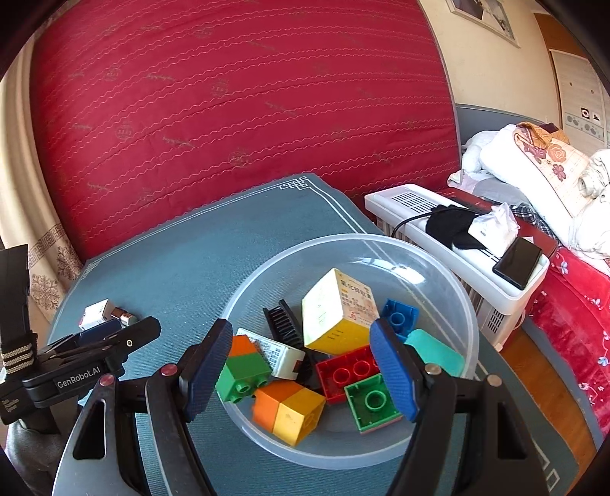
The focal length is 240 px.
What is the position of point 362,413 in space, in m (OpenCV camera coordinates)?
(0.037, 0.091, 0.115)

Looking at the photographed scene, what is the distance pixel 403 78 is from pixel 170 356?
3.325 ft

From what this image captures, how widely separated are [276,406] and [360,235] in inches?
7.51

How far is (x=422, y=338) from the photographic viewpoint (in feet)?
0.45

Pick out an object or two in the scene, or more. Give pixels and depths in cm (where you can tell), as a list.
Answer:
- black comb [284, 324]: 20.9 cm
- teal block [435, 353]: 12.9 cm
- clear plastic bowl [439, 267]
- yellow-white box [337, 309]: 15.2 cm
- white heater [473, 259]: 35.9 cm
- phone [517, 261]

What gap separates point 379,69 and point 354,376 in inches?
34.96

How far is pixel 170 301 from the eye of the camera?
0.30 metres

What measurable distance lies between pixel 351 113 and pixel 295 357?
738mm

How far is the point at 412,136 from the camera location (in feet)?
2.34

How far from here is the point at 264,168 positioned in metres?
0.65

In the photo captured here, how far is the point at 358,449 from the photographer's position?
0.11 m

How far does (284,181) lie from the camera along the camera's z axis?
0.59 metres

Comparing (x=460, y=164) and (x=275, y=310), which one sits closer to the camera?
(x=275, y=310)

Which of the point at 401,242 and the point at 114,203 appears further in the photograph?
the point at 114,203

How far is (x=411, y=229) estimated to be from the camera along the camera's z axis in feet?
1.64

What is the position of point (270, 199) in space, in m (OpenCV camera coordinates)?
(-0.067, -0.137, 0.506)

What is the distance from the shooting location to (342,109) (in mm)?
619

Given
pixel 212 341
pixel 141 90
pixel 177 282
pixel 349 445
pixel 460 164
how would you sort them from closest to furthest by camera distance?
pixel 212 341, pixel 349 445, pixel 177 282, pixel 141 90, pixel 460 164
